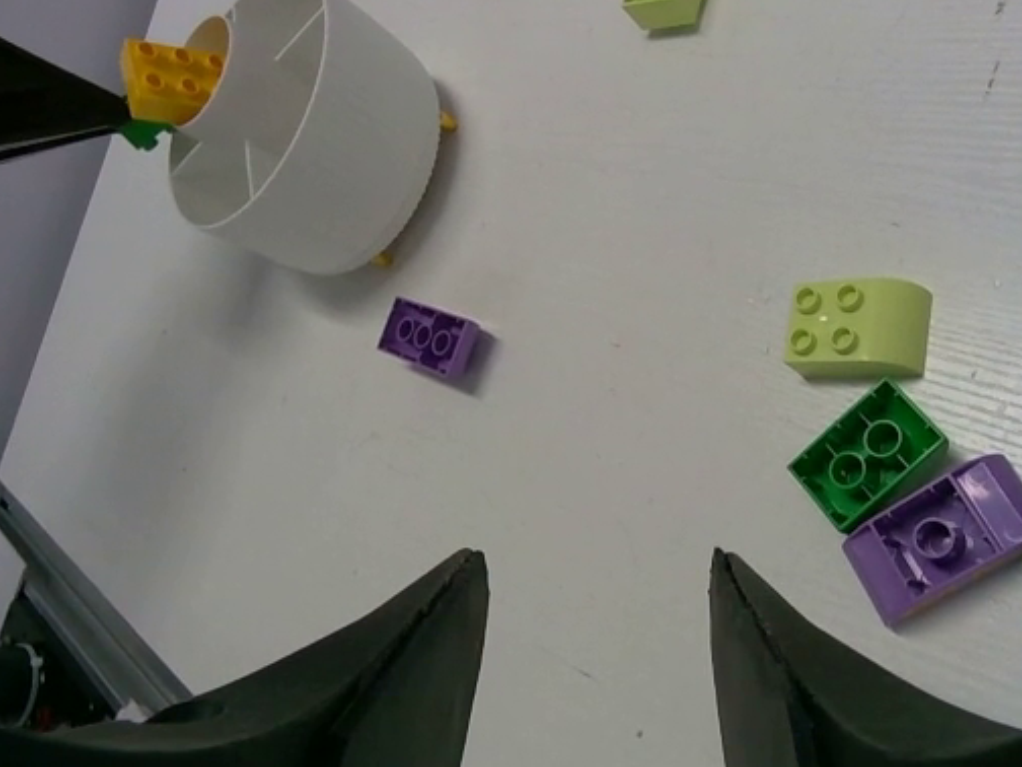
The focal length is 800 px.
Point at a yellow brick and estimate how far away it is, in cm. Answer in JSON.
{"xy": [173, 82], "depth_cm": 39.4}
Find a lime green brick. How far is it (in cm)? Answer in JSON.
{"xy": [854, 327], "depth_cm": 28.7}
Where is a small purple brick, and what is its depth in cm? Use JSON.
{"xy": [966, 524], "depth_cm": 25.8}
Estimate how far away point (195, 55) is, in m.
0.403
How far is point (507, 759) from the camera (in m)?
0.366
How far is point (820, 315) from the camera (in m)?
0.296
